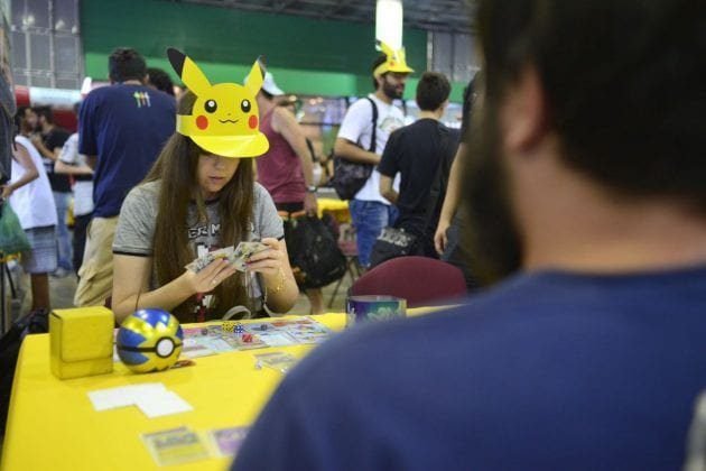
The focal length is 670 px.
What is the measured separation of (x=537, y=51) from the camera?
0.43m

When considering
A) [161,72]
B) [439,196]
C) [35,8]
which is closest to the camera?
[439,196]

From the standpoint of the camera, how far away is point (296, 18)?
12.6 m

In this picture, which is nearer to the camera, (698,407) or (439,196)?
(698,407)

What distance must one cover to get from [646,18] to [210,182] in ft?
6.04

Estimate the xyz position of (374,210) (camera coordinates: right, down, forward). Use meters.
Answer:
(0.13, -0.15, 4.09)

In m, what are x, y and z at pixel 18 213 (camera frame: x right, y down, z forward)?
(-2.34, -0.15, 4.70)

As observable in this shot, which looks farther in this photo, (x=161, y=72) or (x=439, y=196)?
(x=161, y=72)

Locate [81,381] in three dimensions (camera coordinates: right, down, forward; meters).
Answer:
(-0.55, 0.30, 1.37)

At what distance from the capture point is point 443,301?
7.24ft

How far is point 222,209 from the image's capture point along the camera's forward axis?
7.11ft

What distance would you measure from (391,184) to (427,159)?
30 cm

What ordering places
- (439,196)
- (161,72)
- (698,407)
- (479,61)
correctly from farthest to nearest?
1. (161,72)
2. (439,196)
3. (479,61)
4. (698,407)

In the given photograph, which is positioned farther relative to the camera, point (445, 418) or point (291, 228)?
point (291, 228)

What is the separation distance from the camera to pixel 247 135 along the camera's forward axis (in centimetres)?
215

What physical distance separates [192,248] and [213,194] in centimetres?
20

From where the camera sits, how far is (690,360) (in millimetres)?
408

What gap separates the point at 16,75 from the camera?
10.7 m

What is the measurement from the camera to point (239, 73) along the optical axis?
12289 millimetres

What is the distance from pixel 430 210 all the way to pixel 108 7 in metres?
9.73

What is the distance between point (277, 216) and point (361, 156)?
1.74 metres

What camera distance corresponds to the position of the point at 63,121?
409 inches

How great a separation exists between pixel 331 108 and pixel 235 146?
10841mm
